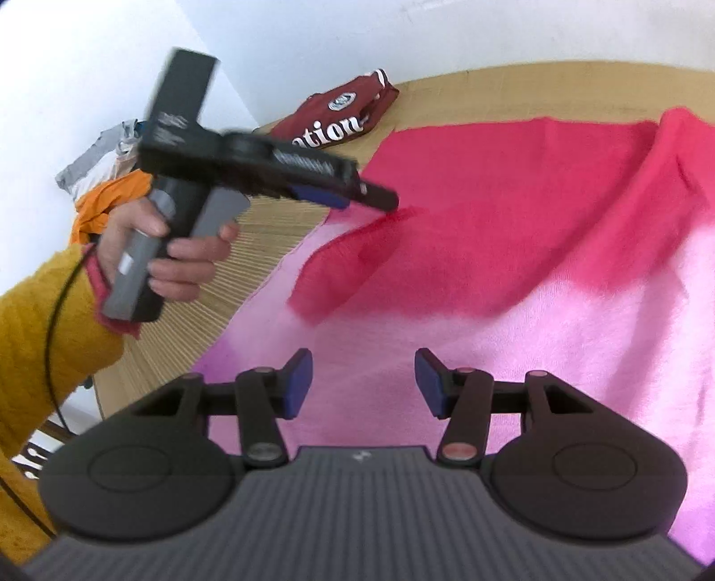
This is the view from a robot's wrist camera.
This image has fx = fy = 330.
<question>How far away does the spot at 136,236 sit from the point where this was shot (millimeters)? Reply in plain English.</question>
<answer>Relative to the camera, the spot at 136,236 sits at a depth of 181 mm.</answer>
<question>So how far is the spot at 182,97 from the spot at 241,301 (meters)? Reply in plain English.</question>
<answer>The 3D distance between the spot at 182,97 and the spot at 241,301 comes to 0.289 m.</answer>
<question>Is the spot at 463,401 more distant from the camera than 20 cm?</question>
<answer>no</answer>
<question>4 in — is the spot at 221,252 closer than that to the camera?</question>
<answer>no</answer>
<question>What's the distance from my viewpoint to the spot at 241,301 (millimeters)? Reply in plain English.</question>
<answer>From the lens, the spot at 241,301 is about 413 mm away.</answer>
